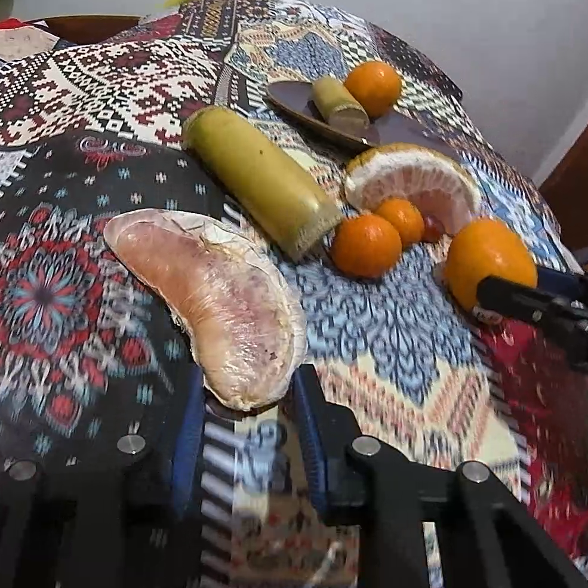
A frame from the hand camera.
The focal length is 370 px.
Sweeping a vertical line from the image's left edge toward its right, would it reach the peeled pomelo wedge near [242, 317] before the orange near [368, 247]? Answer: Yes.
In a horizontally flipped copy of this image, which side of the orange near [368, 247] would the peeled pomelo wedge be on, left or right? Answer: Right.
